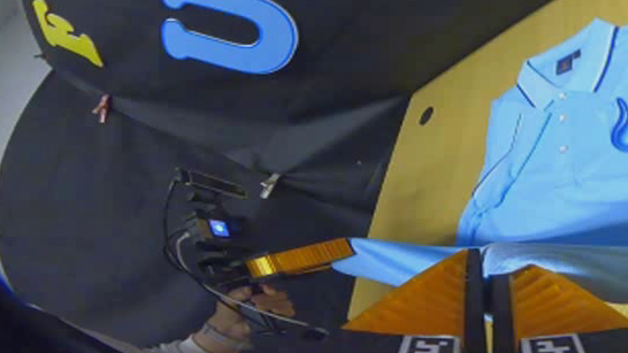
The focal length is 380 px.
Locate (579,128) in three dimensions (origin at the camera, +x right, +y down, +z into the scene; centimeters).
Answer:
(28.6, -5.3, 32.0)

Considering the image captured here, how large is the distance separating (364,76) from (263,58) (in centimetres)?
21.6

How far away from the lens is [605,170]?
0.269m

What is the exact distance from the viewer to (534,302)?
91 millimetres

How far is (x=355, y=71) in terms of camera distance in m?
0.728

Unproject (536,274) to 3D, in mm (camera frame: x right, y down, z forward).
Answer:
(72, 42, 107)

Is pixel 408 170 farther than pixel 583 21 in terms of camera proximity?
Yes

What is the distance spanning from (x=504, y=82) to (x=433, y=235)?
0.320 m

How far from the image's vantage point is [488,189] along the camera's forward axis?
43.4cm

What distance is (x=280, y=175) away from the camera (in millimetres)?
1076

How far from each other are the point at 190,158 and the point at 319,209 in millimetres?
431

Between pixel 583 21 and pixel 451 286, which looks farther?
pixel 583 21

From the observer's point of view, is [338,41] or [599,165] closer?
[599,165]

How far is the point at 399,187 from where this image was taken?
789 millimetres

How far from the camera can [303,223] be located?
121.6 centimetres

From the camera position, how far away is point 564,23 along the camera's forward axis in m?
0.420

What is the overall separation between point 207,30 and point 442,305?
0.724 meters
